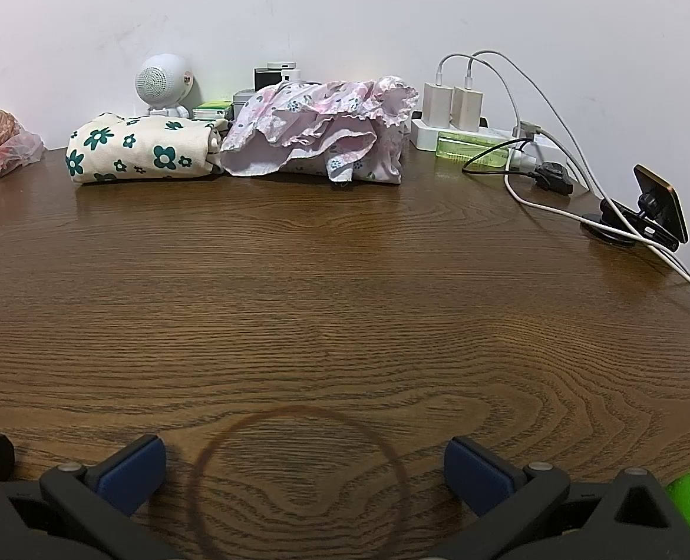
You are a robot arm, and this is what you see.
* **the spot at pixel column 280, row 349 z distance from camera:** 19.8 cm
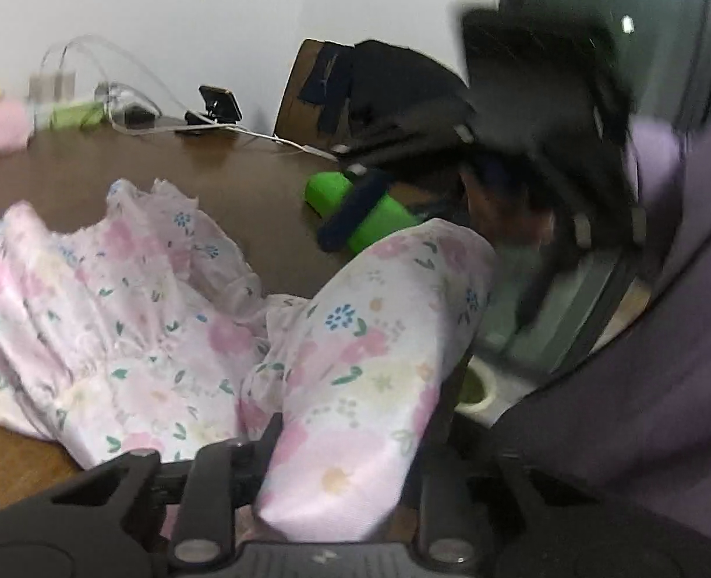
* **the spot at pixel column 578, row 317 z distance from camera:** 141.8 cm
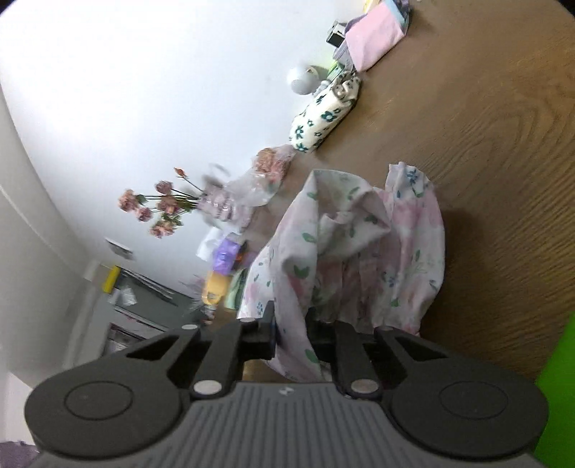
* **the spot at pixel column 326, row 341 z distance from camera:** 9.0 cm
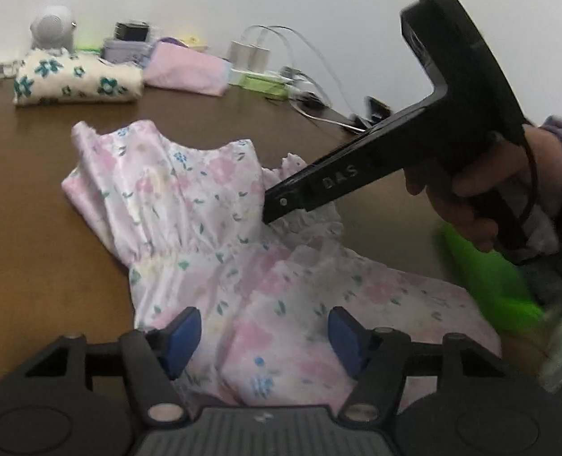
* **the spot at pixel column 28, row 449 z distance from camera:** 3.5 cm
